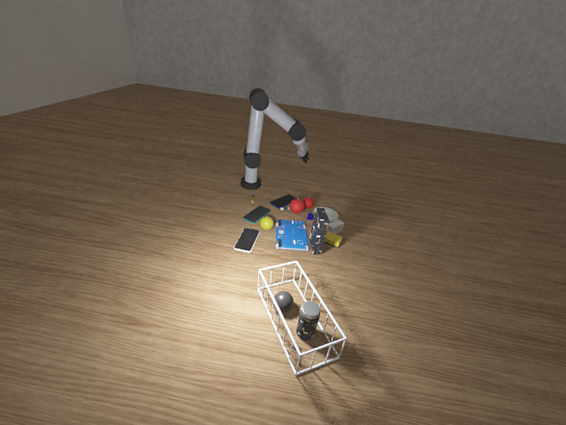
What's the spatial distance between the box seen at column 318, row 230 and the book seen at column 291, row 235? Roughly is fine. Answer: 19 centimetres.
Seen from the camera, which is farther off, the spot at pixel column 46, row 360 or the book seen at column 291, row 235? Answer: The book seen at column 291, row 235.
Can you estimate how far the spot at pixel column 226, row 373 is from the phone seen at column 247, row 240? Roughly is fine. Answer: 57 centimetres.
